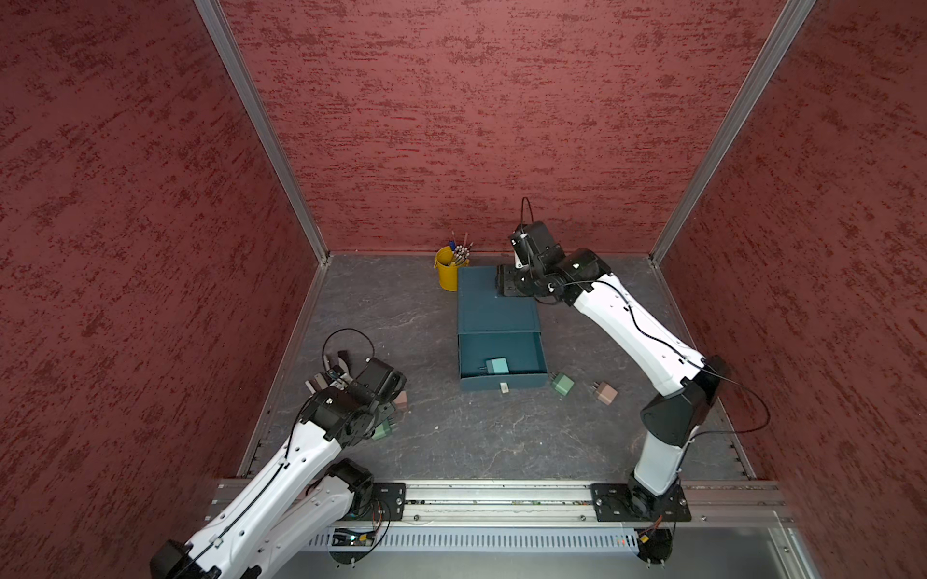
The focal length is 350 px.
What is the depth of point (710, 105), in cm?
88.2
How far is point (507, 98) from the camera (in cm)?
85.7
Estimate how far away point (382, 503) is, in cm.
74.7
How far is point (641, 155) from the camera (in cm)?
98.3
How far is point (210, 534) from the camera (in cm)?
40.8
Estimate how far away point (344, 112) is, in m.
0.886
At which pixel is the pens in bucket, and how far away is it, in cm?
(462, 253), 100.4 cm
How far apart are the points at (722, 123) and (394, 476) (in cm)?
119.1
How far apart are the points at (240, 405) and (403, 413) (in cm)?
39.4
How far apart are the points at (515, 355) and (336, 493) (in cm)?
43.9
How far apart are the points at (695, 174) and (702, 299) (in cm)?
36.4
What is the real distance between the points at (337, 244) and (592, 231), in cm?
89.5
